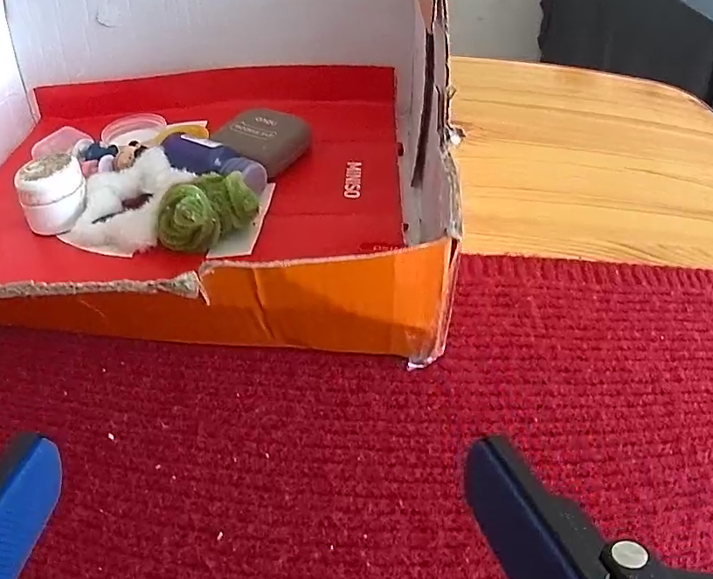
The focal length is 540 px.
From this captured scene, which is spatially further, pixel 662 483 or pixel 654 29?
pixel 654 29

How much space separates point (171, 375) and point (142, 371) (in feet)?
0.038

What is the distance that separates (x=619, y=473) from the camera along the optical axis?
0.531ft

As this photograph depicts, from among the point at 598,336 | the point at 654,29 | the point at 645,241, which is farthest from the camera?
the point at 654,29

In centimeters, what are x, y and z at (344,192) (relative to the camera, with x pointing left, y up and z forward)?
(0.5, 4.8, 26.5)

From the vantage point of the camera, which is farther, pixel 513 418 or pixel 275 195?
pixel 275 195

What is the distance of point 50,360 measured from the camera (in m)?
0.186

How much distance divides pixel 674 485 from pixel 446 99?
165mm

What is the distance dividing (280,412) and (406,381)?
0.046 m

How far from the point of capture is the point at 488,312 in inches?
8.40

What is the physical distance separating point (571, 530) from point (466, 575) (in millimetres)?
74

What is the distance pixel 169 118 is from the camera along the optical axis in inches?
12.92

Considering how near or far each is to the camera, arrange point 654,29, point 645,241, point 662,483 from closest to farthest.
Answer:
point 662,483
point 645,241
point 654,29

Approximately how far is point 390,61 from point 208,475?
0.262 meters

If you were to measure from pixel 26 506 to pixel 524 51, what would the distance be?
1381 millimetres

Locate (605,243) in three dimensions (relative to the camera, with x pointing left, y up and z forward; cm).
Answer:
(-12.9, 2.3, 25.7)

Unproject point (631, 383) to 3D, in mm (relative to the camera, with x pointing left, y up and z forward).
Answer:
(-108, -35, 188)

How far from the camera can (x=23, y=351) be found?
0.615ft

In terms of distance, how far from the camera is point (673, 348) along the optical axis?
0.202 meters

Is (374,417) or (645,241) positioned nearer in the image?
(374,417)

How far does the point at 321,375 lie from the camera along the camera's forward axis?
18.8cm

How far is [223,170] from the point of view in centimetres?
24.3

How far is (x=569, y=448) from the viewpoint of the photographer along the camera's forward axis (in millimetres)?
169
